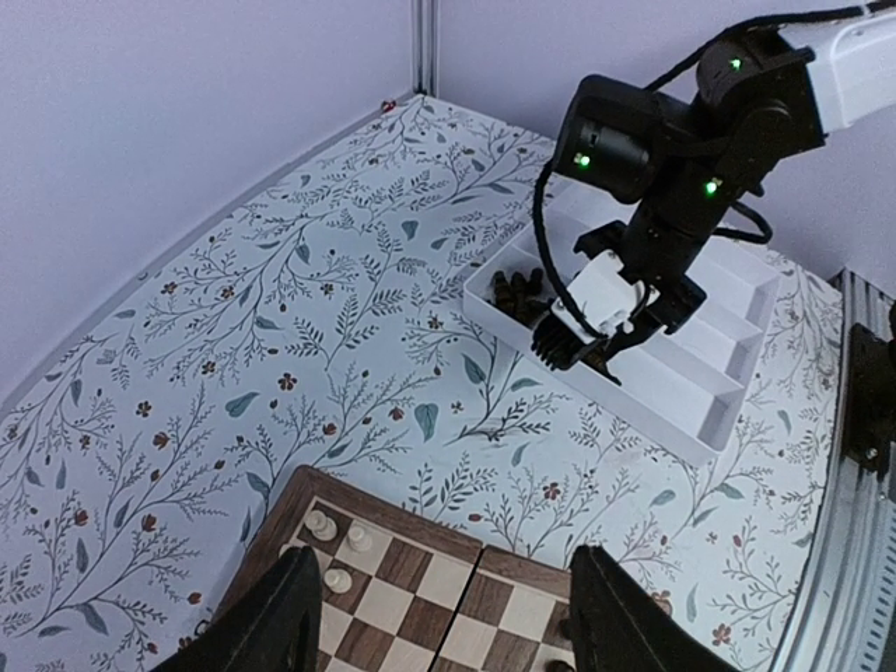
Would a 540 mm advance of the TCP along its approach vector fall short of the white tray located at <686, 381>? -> Nope
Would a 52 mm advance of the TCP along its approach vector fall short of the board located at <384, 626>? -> Yep
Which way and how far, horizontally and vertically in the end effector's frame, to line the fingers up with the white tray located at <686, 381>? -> Move 223 mm right and 129 mm down.
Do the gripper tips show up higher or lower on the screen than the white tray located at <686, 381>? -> In the picture, the gripper tips appear lower than the white tray located at <686, 381>.
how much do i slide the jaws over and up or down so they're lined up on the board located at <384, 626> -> Jog 39 mm left and 196 mm down.
